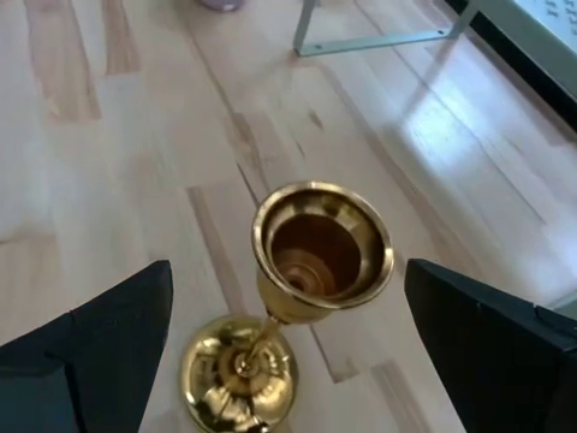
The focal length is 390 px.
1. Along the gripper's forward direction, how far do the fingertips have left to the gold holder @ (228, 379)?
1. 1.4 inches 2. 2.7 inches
2
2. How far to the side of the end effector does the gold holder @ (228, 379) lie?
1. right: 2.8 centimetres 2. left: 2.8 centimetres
2
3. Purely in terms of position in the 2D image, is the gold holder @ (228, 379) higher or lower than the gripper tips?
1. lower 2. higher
1
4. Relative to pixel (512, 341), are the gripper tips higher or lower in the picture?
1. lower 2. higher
2
